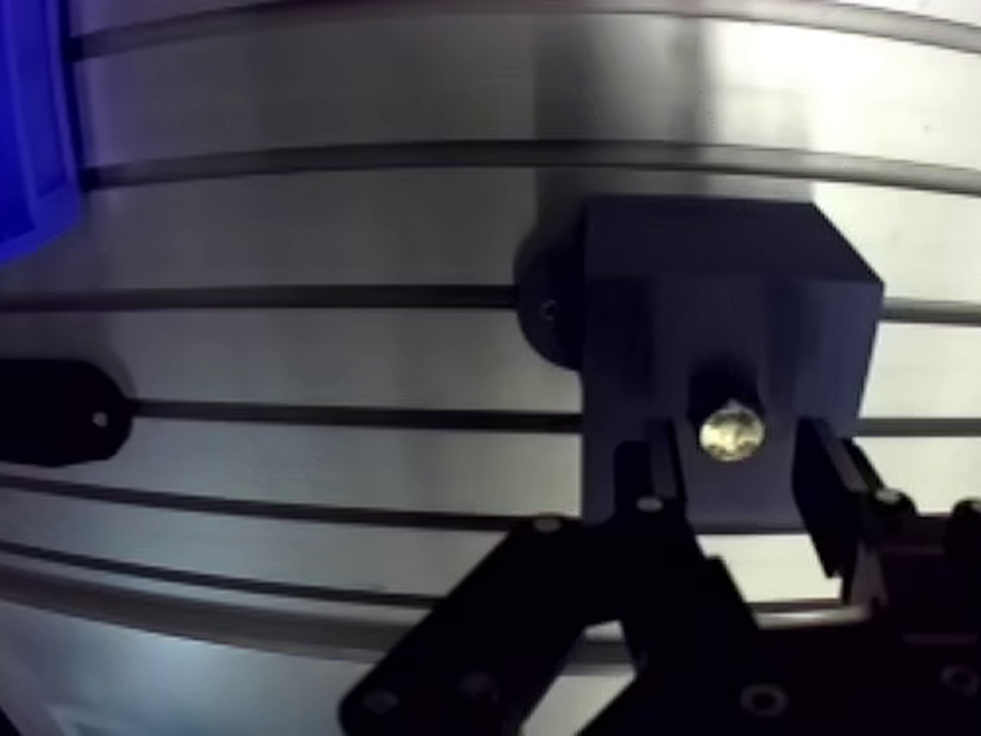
### How wide do my fingers need to spread to hold the bolt seen at (731,435)? (Unit: mm)
16 millimeters

